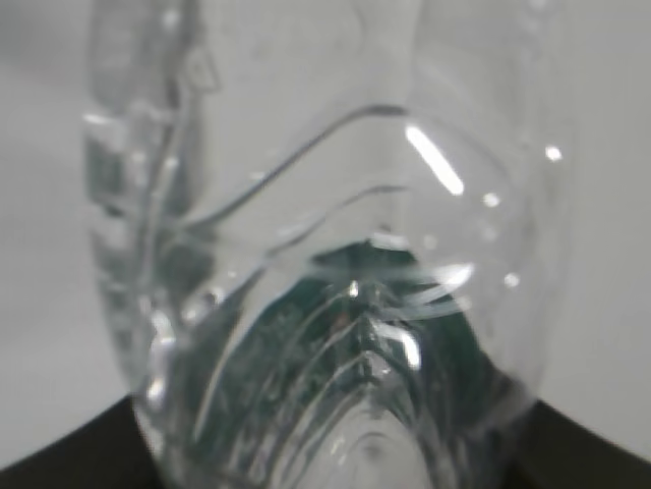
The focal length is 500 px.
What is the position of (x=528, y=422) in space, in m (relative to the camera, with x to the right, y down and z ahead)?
(0.029, 0.029, 0.073)

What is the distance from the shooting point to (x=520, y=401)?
0.080m

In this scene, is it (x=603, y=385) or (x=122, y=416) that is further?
(x=603, y=385)

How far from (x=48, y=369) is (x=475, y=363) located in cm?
27.6

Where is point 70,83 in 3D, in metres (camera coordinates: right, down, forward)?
(-0.130, -0.073, 0.255)

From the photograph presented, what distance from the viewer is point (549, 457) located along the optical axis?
0.209 feet

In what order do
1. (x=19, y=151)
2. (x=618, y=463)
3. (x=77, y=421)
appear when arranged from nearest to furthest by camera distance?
(x=618, y=463)
(x=19, y=151)
(x=77, y=421)

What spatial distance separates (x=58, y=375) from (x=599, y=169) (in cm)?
38.3

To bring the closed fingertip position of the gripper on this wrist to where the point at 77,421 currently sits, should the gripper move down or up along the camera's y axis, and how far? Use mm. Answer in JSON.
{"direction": "down", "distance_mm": 98}

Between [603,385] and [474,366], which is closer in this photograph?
[474,366]

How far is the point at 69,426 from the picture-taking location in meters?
0.315

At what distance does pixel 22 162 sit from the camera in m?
0.242

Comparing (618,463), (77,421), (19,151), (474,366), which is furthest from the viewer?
(77,421)

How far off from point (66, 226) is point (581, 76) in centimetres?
35.6

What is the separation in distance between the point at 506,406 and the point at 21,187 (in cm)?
24.8

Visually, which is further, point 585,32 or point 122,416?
point 585,32

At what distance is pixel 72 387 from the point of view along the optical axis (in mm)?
308

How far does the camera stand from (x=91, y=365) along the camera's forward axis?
1.039ft

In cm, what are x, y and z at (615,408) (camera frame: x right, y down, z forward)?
(20.6, 13.0, 35.9)

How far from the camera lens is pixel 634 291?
14.10 inches

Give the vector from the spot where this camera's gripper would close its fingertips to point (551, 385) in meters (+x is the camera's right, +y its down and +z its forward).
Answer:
(0.166, 0.092, 0.249)

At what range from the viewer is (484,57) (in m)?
0.358

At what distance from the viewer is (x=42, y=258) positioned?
10.46 inches

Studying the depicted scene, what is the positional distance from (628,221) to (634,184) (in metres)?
0.026

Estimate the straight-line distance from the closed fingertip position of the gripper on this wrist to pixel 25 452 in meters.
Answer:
0.263

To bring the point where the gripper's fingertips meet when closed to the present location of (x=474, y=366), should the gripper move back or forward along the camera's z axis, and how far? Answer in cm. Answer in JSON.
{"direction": "back", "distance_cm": 2.9}
